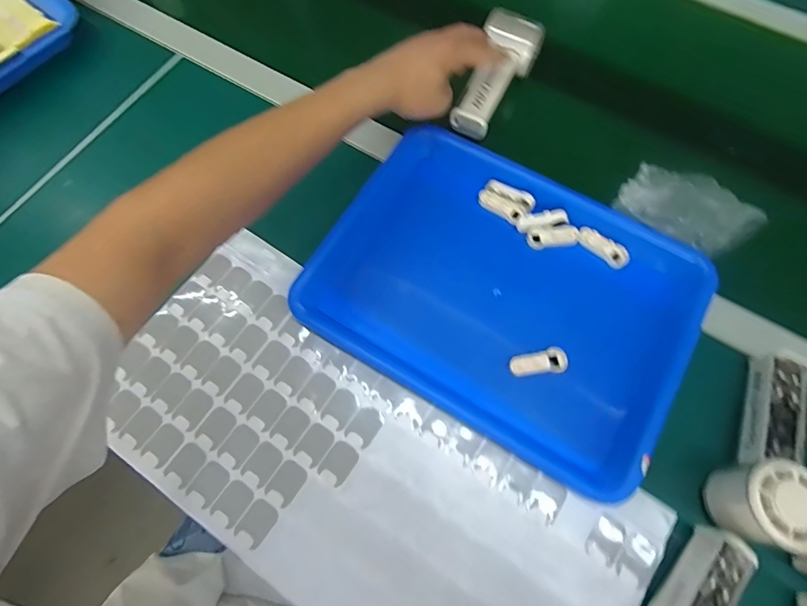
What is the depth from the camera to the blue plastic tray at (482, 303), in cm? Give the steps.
Opposite edges: (353, 198), (675, 395)
Real size parallel to the image plane ≈ 36.3 cm
Size in the image = sqrt((675 - 353)^2 + (395 - 198)^2) = 377 px
Focal length ≈ 430 px
Distance from the camera = focal length * real size / size in the image = 430 * 36.3 / 377 = 41.4 cm
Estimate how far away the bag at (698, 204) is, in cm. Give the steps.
Opposite edges: (629, 177), (749, 238)
Real size parallel to the image plane ≈ 13.1 cm
Size in the image = sqrt((749 - 629)^2 + (238 - 177)^2) = 135 px
Distance from the camera = focal length * real size / size in the image = 430 * 13.1 / 135 = 41.7 cm
